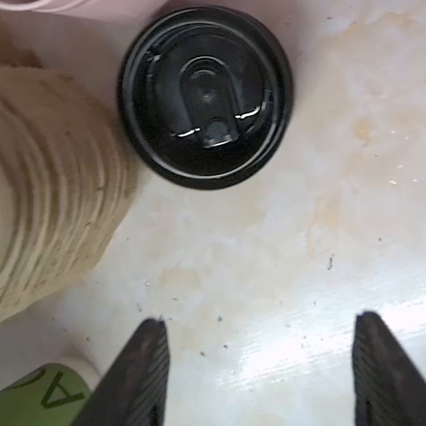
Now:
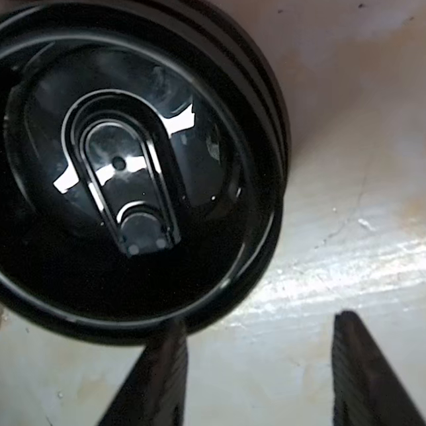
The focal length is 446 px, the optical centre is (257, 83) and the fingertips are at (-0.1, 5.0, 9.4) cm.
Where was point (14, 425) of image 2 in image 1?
[112, 314]
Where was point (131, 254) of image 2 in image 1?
[209, 144]
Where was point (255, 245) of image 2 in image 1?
[272, 139]
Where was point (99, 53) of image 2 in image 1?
[203, 38]
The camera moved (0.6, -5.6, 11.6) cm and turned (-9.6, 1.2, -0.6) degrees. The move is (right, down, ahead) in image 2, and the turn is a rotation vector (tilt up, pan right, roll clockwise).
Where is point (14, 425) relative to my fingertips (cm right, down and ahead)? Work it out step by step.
Match in image 1: (112, 314)
Lens distortion: small
With the camera's turn undone = (112, 314) rotated by (9.6, -1.2, 0.6) degrees = (110, 226)
Parallax in y = 226 − 425 = -199 px
Pixels from centre = 226 − 83 = 143 px
Depth = (focal length × move down − pixels from centre × move ahead) / parallax = (446 × (-5.6) − 143 × 11.6) / (-199) = (-2497.6 − 1658.8) / (-199) = -4156.4 / (-199) = 20.9 cm
Right of the camera ≈ -11.3 cm
Down from the camera ≈ 15.0 cm
Offset = (right, down, depth) − fingertips = (-11.3, 15.0, 20.9) − (-0.1, 5.0, 9.4) = (-11.2, 10.0, 11.5) cm
Is that point where the fingertips would close? no
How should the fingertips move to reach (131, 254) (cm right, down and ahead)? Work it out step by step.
Match in image 1: (209, 144)
Lens distortion: small
With the camera's turn undone = (209, 144) rotated by (9.6, -1.2, 0.6) degrees = (200, 68)
Parallax in y = 68 − 254 = -186 px
Pixels from centre = 68 − 83 = -15 px
Depth = (focal length × move down − pixels from centre × move ahead) / parallax = (446 × (-5.6) − (-15) × 11.6) / (-186) = (-2497.6 − (-174)) / (-186) = -2323.6 / (-186) = 12.5 cm
Right of the camera ≈ -3.5 cm
Down from the camera ≈ 4.5 cm
Offset = (right, down, depth) − fingertips = (-3.5, 4.5, 12.5) − (-0.1, 5.0, 9.4) = (-3.4, -0.5, 3.1) cm
Is that point where the fingertips would close? no
